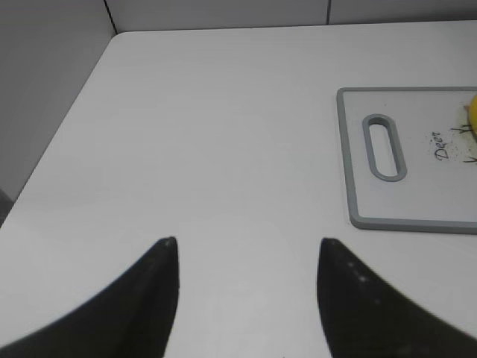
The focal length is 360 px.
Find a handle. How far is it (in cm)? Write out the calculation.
Pixel: (381, 119)
Opposite edges: (367, 152), (399, 144)
Span in pixels = √((399 - 367)² + (152 - 144)²) = 33 px
Physical span ≈ 4.0 cm
Depth = focal length · physical span / span in pixels = 360 · 4.0 / 33 = 43.6 cm
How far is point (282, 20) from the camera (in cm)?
65.9
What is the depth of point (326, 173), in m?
0.433
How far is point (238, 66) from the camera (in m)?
0.595
